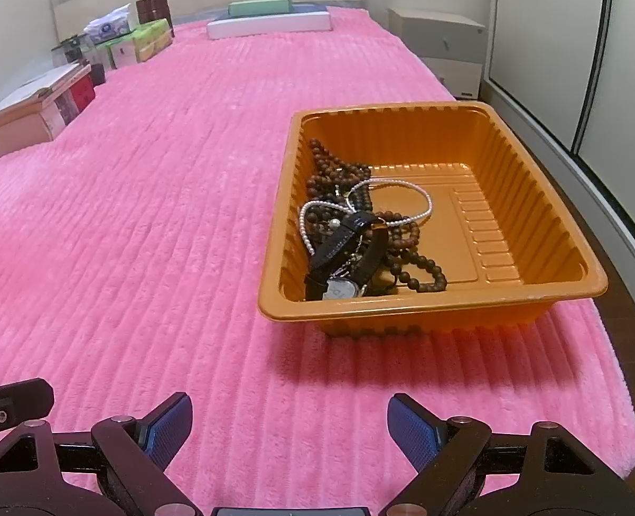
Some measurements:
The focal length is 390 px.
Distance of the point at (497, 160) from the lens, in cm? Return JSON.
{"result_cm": 33.6}
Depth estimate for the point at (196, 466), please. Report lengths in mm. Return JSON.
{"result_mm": 193}
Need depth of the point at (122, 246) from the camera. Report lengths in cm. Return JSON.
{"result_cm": 34.8}
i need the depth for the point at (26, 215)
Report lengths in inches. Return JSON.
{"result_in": 16.2}
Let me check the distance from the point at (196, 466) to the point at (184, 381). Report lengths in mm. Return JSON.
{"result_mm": 60}
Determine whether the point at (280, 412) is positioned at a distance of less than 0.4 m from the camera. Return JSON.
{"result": true}
